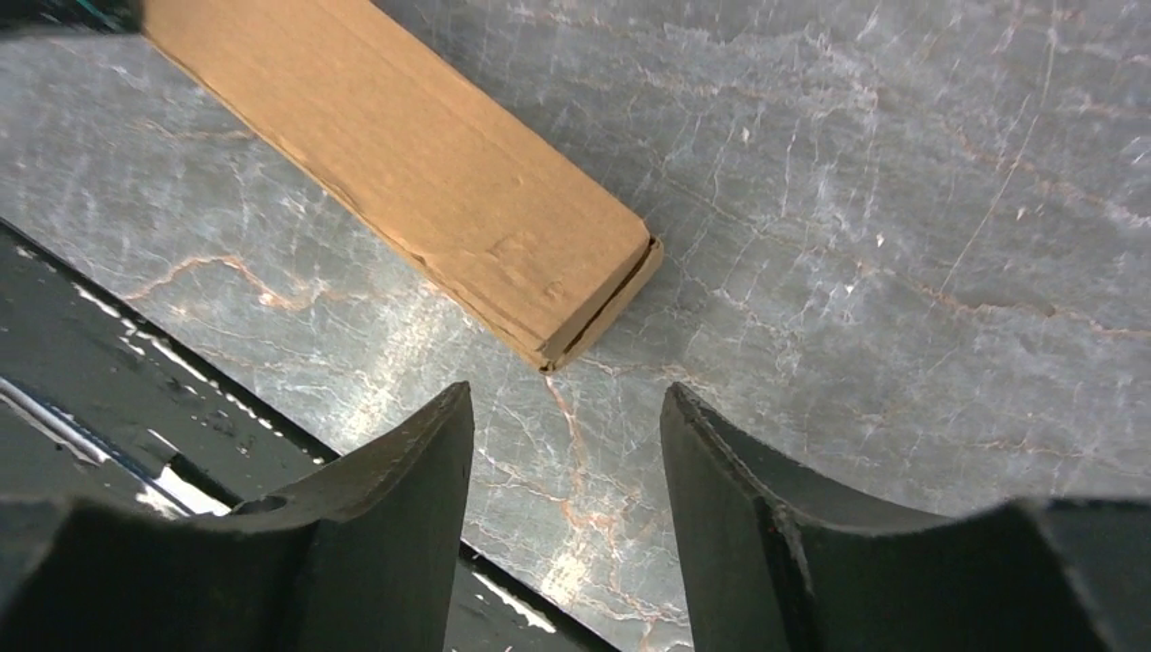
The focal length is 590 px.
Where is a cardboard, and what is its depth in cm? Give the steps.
Location: (458, 184)
Edge pixels: (344, 203), (454, 71)
Apparent span = sqrt((454 - 344)**2 + (203 - 71)**2) = 172 px
Physical span ~ 5.0 cm
Depth = focal length * physical span / apparent span = 590 * 5.0 / 172 = 17.2 cm
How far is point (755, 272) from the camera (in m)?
0.256
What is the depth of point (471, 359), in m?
0.271
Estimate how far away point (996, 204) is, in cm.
24.5
